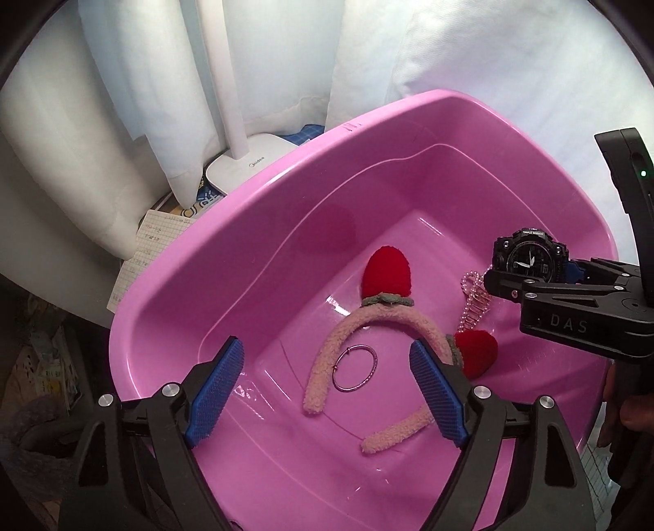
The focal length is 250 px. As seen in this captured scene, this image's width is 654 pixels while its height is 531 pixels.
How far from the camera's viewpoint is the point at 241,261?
0.139 metres

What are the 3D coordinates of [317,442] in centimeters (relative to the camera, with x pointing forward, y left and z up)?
(22.6, 1.0, -18.0)

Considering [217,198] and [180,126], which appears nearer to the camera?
[180,126]

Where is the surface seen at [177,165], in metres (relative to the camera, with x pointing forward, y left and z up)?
(0.267, 0.198, 0.143)

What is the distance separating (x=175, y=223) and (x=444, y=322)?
1.309 feet

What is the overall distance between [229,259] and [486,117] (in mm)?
268

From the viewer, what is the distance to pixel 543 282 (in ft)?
0.353

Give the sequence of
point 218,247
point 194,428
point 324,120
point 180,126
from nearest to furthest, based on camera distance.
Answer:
1. point 194,428
2. point 218,247
3. point 180,126
4. point 324,120

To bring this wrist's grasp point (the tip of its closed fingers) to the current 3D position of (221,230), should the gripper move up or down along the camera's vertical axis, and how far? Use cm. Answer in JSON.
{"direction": "up", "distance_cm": 5.6}

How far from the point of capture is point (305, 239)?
0.593 ft

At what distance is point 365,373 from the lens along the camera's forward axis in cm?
25.6

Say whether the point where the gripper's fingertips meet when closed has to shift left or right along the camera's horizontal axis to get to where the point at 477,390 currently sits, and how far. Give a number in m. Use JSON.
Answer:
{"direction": "right", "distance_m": 0.052}

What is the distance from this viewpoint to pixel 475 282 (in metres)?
0.284

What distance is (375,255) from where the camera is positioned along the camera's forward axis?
0.919 feet

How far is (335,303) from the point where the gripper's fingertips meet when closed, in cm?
15.4

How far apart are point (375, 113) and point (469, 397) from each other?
0.571 ft

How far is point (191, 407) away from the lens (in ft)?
0.219

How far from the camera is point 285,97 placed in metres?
0.322

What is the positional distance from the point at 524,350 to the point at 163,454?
0.972 ft

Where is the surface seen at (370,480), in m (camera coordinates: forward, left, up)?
(0.207, -0.048, -0.230)

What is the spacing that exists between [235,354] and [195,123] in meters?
0.305

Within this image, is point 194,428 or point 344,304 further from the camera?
point 344,304

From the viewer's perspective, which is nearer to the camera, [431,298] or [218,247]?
[218,247]

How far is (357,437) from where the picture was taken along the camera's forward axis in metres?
0.230

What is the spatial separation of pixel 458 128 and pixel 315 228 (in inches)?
7.70

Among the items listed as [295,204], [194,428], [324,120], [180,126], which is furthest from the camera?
[324,120]

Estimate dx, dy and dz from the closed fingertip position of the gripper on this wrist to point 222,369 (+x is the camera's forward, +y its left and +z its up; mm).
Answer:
(-41, 42, -4)
